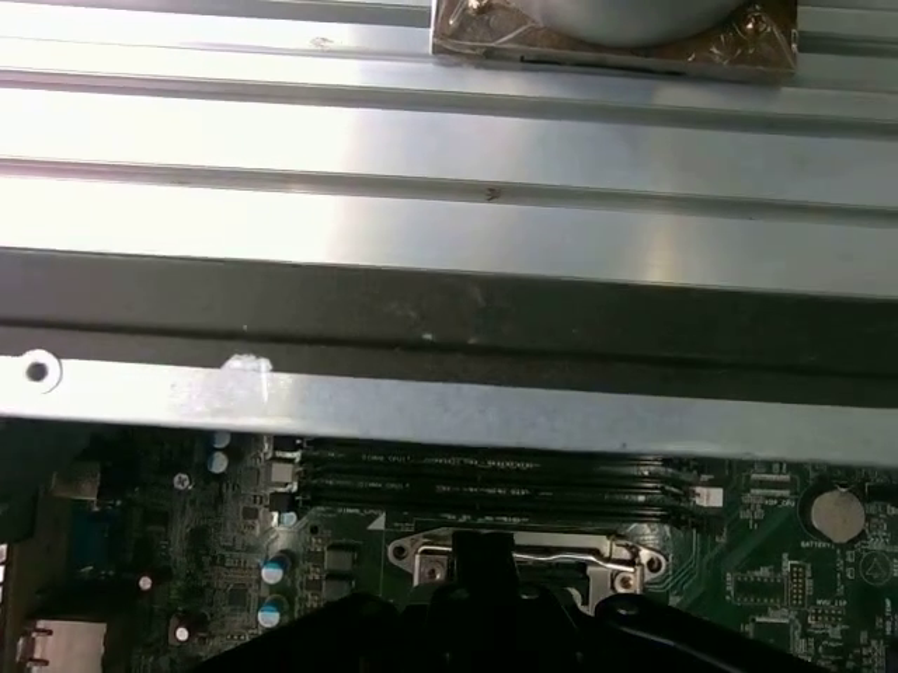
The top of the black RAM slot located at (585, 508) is 3.0 centimeters above the table.
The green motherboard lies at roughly 20.4 centimeters from the camera.
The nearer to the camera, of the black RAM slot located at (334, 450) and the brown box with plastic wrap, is the black RAM slot.
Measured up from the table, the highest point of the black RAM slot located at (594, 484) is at 2.9 centimeters.
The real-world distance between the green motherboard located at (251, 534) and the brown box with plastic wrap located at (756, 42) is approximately 29.0 centimeters.
